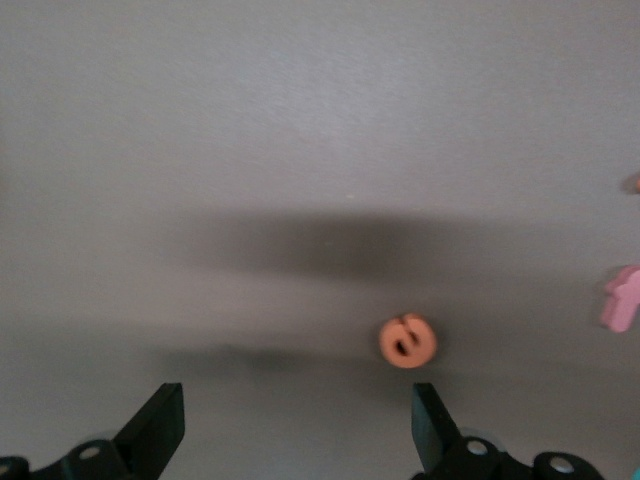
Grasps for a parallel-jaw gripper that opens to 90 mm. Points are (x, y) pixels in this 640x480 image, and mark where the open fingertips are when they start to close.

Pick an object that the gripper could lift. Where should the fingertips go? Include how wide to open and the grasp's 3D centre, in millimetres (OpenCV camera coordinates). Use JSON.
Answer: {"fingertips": [[363, 355], [451, 325]], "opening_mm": 47, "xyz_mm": [42, 49, 196]}

